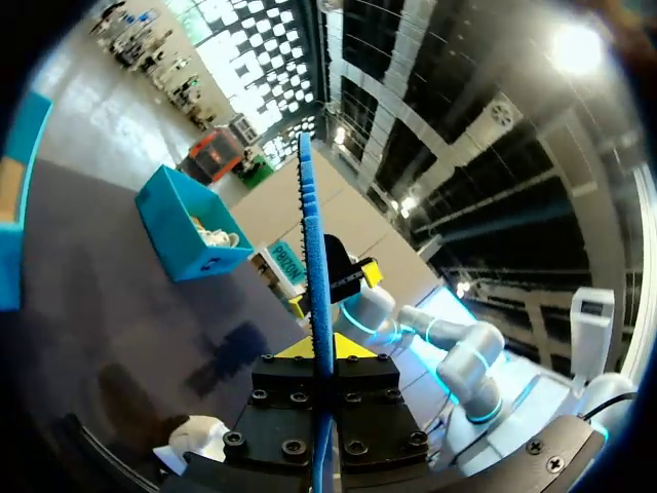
- Camera-to-pixel (205, 95) range? A rough figure will do.
- 4.5 metres
- Camera-to-pixel (463, 192) range? A rough figure will do.
- 4.8 metres
- Camera-to-pixel (261, 313) range? A rough figure will do.
- 0.8 metres
- Camera-to-pixel (451, 243) range? A rough figure will do.
- 6.4 metres
- Camera-to-pixel (347, 162) range? A rough figure will do.
- 7.8 metres
- Camera-to-pixel (162, 244) range? A rough figure will do.
- 0.4 metres
